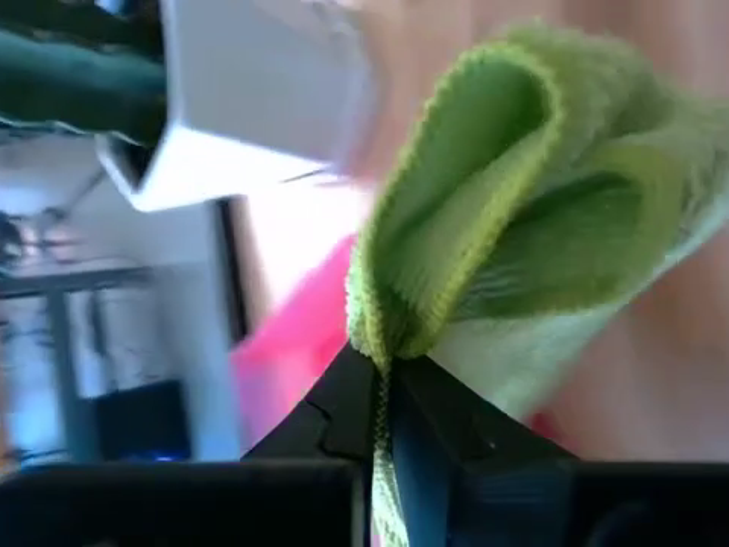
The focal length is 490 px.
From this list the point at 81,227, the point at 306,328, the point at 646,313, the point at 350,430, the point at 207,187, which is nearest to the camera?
the point at 350,430

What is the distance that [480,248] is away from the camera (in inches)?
3.72

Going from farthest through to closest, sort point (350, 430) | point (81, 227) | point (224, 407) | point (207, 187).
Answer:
point (81, 227) → point (224, 407) → point (207, 187) → point (350, 430)

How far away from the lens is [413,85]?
0.958 ft

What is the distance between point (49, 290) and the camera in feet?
8.487

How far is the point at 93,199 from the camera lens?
11.446 ft

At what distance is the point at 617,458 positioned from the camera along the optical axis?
0.742 feet

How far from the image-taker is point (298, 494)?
0.034 m

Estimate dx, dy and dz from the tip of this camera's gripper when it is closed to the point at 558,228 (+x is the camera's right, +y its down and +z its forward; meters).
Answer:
(0.039, -0.030, 0.003)

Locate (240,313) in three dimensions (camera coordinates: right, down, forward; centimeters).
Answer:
(-11.7, 3.8, 45.7)

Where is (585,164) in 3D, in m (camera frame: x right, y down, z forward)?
(0.048, -0.024, 0.109)

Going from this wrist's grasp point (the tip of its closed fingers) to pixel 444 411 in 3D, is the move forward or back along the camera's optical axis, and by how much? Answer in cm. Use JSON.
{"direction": "back", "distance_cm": 3.8}

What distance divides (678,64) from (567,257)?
13.7cm

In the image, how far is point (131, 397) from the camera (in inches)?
99.12

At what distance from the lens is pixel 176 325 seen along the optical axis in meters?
2.707

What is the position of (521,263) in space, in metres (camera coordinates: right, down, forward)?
(0.036, -0.002, 0.114)

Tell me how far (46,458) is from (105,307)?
2.794ft

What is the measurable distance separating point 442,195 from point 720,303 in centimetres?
15.2

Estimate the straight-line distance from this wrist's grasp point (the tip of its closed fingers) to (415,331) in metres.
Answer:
0.018

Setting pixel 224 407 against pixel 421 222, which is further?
pixel 224 407

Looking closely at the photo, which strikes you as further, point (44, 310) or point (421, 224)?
point (44, 310)

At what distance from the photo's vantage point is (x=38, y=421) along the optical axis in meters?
2.500

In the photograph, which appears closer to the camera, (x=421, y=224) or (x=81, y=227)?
(x=421, y=224)

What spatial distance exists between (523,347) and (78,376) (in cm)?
295.3

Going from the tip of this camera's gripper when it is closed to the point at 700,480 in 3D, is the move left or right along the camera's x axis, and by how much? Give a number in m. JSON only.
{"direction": "right", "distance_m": 0.019}

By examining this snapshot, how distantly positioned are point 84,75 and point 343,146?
5.92 inches

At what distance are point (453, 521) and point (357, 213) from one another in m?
0.285
